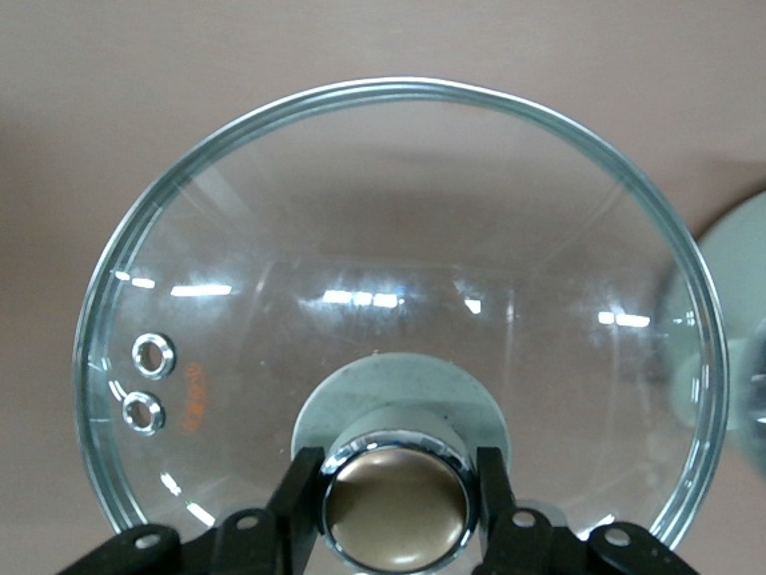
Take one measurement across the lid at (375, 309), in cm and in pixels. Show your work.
Actual span ≈ 22.9 cm
Edge pixels: (85, 305), (717, 314)
Apparent span = √((717 - 85)² + (314 - 305)²) = 632 px
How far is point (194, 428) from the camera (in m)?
0.210
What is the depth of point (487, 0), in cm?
38.2
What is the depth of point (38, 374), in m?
0.467
